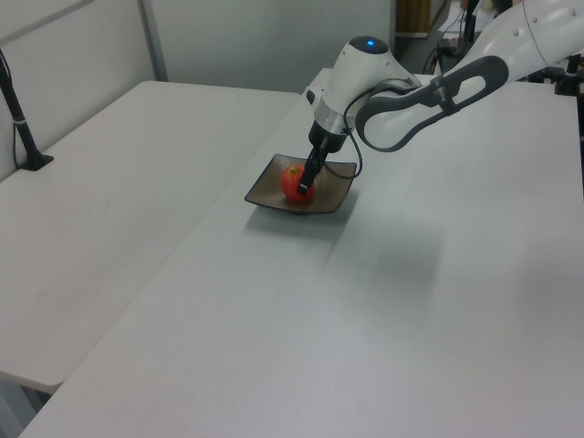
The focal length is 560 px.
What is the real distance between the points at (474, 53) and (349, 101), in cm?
24.1
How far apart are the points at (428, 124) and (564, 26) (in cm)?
24.2
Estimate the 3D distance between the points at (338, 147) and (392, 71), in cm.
19.7
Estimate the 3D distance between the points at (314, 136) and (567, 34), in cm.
47.7
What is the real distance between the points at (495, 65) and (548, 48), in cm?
8.1
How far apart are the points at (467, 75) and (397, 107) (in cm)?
12.0
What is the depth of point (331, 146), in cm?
111.5
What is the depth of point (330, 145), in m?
1.114
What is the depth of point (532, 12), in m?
0.845
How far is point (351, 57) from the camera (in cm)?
97.9
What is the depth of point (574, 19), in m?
0.816
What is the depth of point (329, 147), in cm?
111.7
